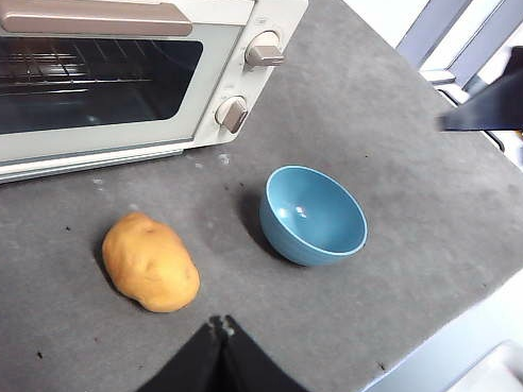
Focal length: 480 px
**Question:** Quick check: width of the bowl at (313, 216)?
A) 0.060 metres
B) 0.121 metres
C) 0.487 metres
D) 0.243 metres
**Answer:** B) 0.121 metres

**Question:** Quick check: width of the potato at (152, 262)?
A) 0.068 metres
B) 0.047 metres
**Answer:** A) 0.068 metres

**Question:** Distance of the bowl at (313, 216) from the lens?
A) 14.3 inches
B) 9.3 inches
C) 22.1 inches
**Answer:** C) 22.1 inches

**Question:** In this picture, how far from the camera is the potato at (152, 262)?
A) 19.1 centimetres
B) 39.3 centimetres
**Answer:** B) 39.3 centimetres

